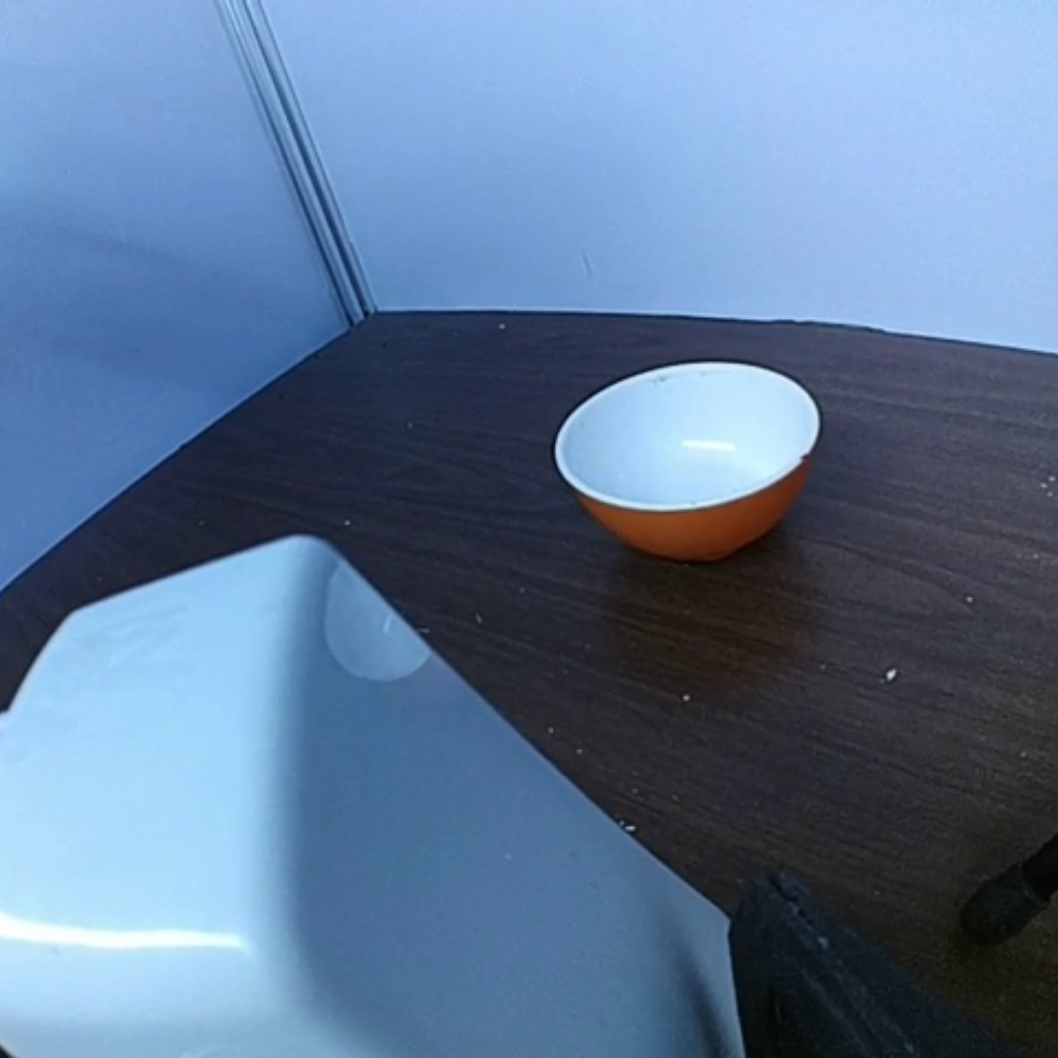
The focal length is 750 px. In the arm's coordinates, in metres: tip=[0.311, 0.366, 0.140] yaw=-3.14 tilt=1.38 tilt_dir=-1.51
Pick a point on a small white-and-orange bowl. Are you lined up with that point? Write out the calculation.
Small white-and-orange bowl: pixel (686, 457)
Going straight down, the gripper lands at: (491, 926)
Error right in the image ~ 0.072 m
Error up in the image ~ 0.268 m
Image right, in the arm's axes = (cos(yaw), sin(yaw)) = (cos(-3.14), sin(-3.14)) = (-1.000, -0.002)
Image up, in the arm's axes = (-sin(yaw), cos(yaw)) = (0.002, -1.000)
Move = error right * image right + error up * image up = 0.072 * (-1.000, -0.002) + 0.268 * (0.002, -1.000) = (-0.071, -0.268) m
Target = tip + move = (0.311, 0.366) + (-0.071, -0.268) = (0.240, 0.098) m
Length of the move = sqrt((-0.071)**2 + (-0.268)**2) = 0.277 m
Lined up (within 0.02 m)? 0.277 >= 0.02, so no
